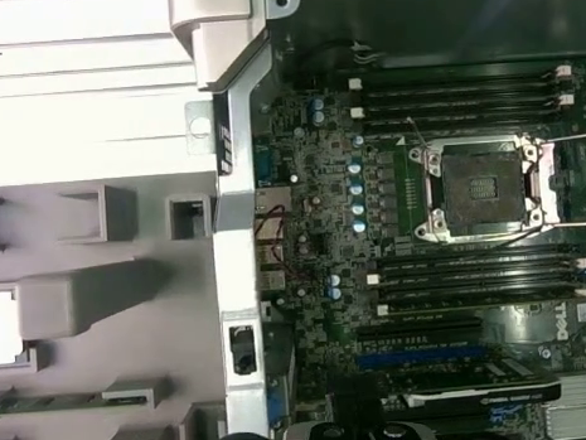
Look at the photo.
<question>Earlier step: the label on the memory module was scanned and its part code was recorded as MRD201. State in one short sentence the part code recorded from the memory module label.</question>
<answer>The recorded part code is MRD201.</answer>
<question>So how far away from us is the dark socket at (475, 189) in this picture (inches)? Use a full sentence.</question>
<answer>The distance from the camera to the dark socket at (475, 189) comes out to 13.8 inches.</answer>
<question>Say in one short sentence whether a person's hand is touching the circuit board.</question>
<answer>No, no person's hand is touching the circuit board.</answer>
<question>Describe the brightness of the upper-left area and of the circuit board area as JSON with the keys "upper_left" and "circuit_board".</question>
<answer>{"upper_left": "very bright, overexposed", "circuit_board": "darker"}</answer>
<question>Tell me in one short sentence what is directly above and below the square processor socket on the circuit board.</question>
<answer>There are rows of long memory slots both above and below the processor socket.</answer>
